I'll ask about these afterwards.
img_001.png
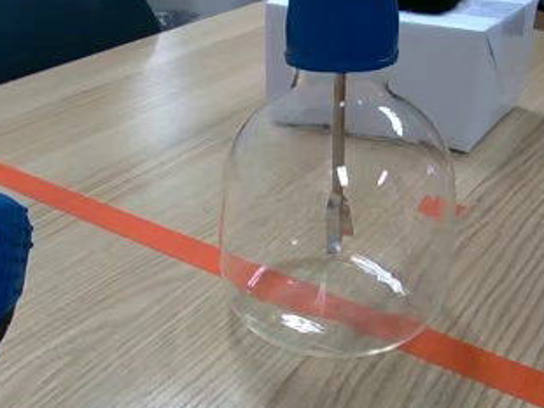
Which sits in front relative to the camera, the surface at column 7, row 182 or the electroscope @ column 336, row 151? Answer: electroscope @ column 336, row 151
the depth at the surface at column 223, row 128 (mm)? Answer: 493
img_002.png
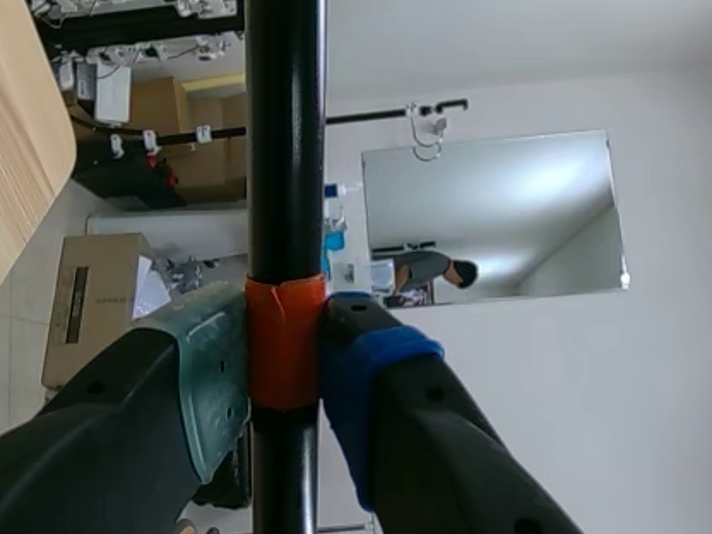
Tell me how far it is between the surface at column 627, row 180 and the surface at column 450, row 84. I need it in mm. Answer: 746
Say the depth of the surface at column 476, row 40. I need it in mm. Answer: 2245
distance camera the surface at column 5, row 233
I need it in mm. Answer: 480
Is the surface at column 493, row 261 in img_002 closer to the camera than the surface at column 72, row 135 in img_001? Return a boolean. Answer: false
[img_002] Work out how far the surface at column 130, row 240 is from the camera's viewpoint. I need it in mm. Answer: 2056
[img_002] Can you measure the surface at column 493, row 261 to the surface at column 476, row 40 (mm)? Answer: 804
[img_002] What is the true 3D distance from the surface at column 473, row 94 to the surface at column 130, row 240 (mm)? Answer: 1380
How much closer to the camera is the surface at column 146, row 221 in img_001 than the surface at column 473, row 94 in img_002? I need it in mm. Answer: 2214
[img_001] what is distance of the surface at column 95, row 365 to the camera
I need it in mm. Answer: 268
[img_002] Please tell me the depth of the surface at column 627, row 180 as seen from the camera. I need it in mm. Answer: 2496
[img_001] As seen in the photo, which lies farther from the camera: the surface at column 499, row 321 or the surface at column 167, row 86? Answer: surface at column 167, row 86
